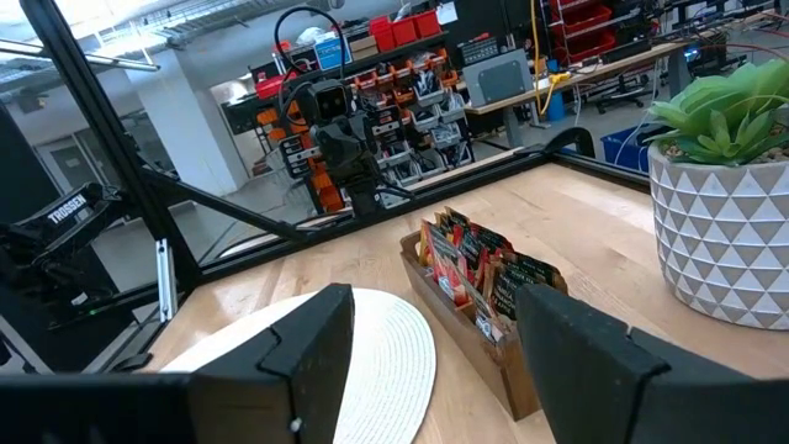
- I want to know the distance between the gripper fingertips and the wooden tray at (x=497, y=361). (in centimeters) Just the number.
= 18
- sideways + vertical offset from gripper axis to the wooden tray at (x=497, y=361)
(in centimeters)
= 6 right and 12 down
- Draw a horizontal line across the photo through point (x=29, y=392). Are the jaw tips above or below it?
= above
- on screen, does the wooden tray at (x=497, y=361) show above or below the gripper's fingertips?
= below
